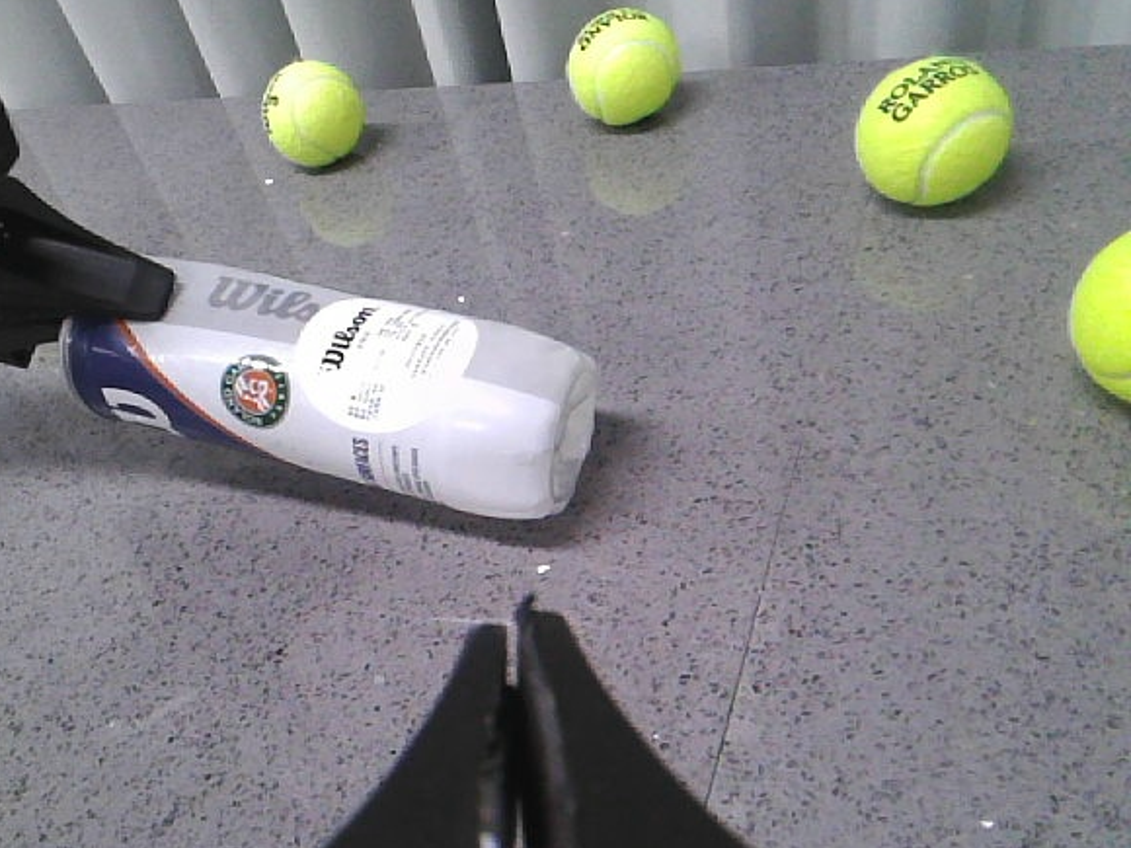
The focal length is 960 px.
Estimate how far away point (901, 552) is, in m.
0.331
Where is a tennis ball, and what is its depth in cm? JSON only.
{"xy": [938, 117], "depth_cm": 43.7}
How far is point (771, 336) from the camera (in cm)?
43.3
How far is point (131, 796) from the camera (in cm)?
32.8
